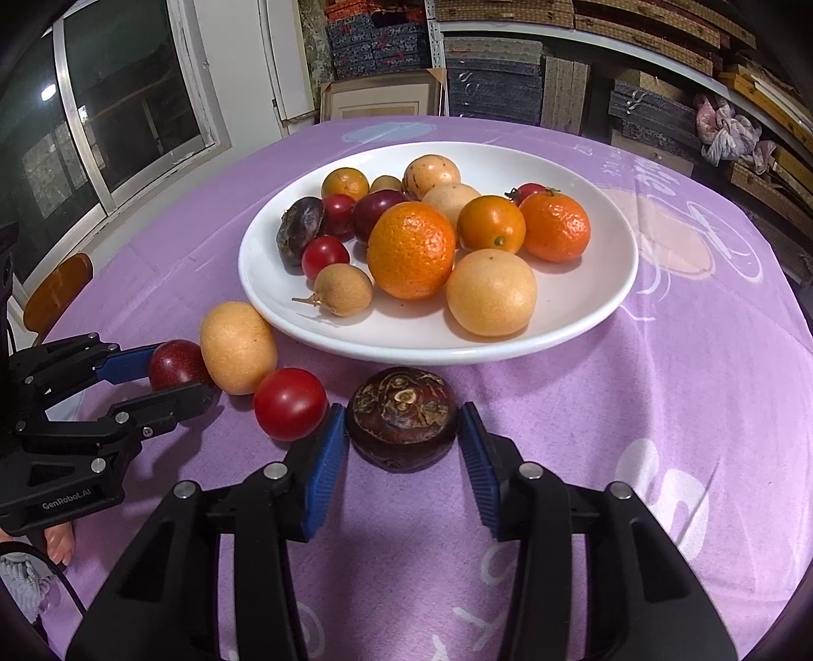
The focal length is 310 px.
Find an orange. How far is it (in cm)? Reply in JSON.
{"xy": [410, 246], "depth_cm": 13.5}
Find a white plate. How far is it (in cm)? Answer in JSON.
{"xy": [580, 295], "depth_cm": 14.5}
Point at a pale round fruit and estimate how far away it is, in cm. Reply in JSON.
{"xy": [492, 285], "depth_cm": 12.6}
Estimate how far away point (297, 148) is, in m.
0.465
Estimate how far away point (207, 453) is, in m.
0.128
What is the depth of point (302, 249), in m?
0.176
